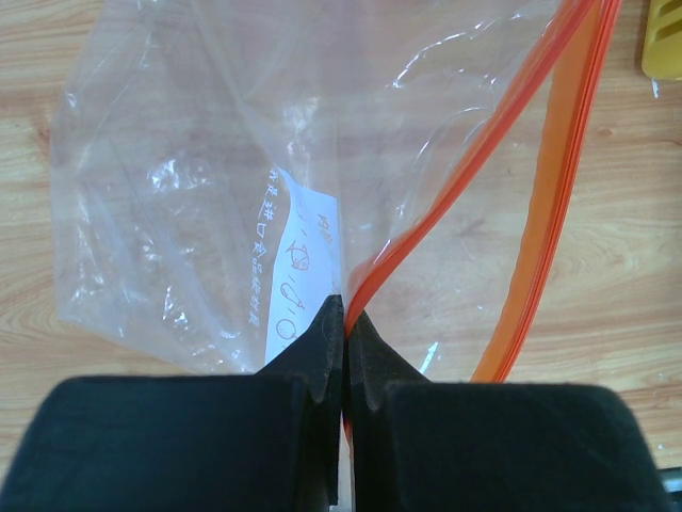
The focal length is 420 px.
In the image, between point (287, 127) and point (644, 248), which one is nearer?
point (287, 127)

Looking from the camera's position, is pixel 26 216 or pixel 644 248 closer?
pixel 26 216

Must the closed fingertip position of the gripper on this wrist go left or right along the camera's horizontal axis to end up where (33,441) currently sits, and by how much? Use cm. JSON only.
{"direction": "left", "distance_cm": 2.3}

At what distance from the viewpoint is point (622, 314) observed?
0.993 feet

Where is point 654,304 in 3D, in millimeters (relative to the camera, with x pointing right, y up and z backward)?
(227, -33, -303)

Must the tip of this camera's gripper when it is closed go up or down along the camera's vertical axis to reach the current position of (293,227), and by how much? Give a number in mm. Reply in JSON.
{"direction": "up", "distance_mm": 40}

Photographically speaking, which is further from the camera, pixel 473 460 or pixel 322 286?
pixel 322 286

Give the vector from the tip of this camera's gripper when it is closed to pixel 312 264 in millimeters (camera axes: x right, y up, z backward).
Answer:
(-23, 16, -140)

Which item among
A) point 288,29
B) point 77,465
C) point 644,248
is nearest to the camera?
point 77,465

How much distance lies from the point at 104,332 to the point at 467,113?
0.940ft

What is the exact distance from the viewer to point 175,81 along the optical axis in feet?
0.86

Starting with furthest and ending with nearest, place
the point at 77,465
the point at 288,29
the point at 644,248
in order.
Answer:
the point at 644,248 → the point at 288,29 → the point at 77,465

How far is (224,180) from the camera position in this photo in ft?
0.90

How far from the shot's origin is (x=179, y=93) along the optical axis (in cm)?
26.3

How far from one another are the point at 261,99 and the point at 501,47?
0.16 m

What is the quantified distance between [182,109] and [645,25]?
31.0 cm

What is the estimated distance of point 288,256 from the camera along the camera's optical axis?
28.5 cm

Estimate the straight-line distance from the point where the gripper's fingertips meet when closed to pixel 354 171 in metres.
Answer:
0.15

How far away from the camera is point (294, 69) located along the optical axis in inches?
10.44

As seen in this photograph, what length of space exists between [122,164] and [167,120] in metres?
0.04

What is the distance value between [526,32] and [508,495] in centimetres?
31.1

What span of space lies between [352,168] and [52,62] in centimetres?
19.8

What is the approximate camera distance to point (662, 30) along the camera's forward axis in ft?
0.83

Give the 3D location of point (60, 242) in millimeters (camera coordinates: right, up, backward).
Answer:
(-191, 11, -273)

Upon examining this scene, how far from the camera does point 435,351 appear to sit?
29.8 cm

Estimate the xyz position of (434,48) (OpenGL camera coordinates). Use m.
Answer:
(0.056, 0.137, -0.268)

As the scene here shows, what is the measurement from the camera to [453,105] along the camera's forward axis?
0.27 meters
